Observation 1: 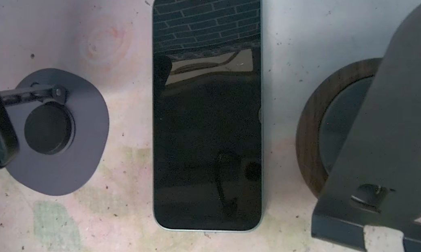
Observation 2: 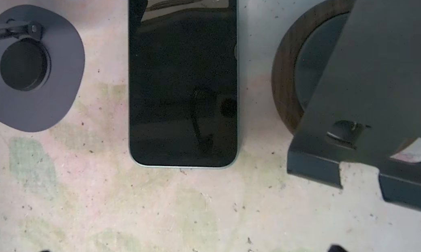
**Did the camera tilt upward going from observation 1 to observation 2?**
No

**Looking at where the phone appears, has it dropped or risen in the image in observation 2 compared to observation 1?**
Risen

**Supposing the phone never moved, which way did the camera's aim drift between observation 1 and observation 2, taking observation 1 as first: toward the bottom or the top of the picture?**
The bottom

